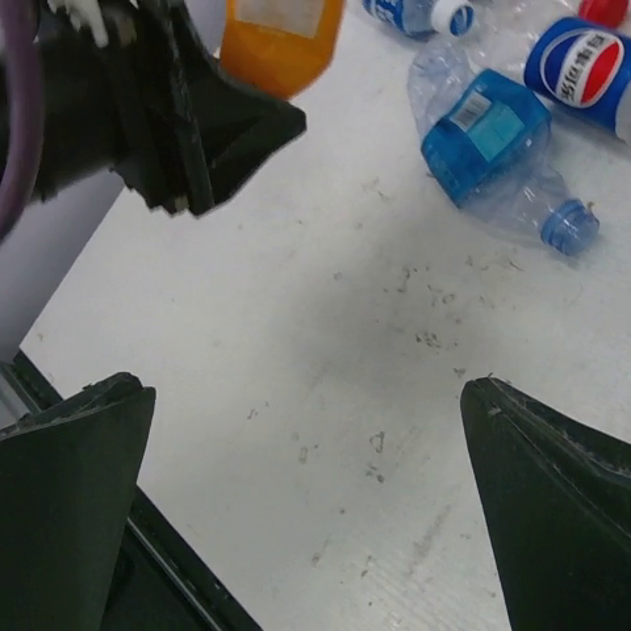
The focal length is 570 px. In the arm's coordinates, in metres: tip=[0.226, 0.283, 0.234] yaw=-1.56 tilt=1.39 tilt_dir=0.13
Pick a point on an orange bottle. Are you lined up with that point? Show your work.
Orange bottle: at (280, 32)
Going straight down, the gripper lands at: (522, 508)
Error right in the picture ≈ -0.033 m
Error up in the picture ≈ 0.195 m
Picture right, in the arm's axes = (cos(yaw), sin(yaw)) = (cos(-1.56), sin(-1.56)) = (0.011, -1.000)
Picture up, in the arm's axes = (-sin(yaw), cos(yaw)) = (1.000, 0.011)
Move = error right * picture right + error up * picture up = -0.033 * (0.011, -1.000) + 0.195 * (1.000, 0.011) = (0.195, 0.035) m
New position = tip + move = (0.226, 0.283) + (0.195, 0.035) = (0.421, 0.318) m
Length of the move = sqrt(0.195^2 + 0.035^2) = 0.198 m
Lined up (within 0.02 m)? 0.198 >= 0.02, so no
